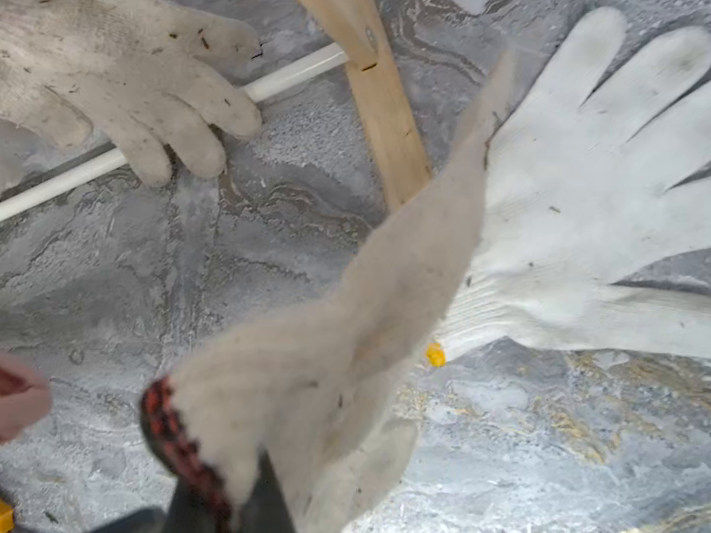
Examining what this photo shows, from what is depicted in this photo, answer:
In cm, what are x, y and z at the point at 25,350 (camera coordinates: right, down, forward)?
(-27.4, 6.7, 41.2)

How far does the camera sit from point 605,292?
0.33 metres

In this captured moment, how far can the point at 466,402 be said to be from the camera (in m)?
0.35

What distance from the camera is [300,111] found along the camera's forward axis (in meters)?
0.36

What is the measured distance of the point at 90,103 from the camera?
27.4 centimetres

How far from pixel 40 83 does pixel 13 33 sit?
5.0cm

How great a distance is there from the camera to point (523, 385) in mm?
347

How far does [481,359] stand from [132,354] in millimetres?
242

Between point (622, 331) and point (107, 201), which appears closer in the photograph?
point (622, 331)

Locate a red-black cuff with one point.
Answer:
(170, 432)

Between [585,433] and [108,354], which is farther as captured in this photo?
[108,354]

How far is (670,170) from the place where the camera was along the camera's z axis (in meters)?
0.32

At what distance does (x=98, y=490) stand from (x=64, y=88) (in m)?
0.29

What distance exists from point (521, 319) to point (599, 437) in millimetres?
66

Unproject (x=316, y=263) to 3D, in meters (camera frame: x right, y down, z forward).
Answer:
(-0.030, -0.003, 0.366)

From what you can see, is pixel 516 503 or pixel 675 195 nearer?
pixel 675 195

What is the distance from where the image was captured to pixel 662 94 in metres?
0.33

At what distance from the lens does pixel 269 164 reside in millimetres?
369
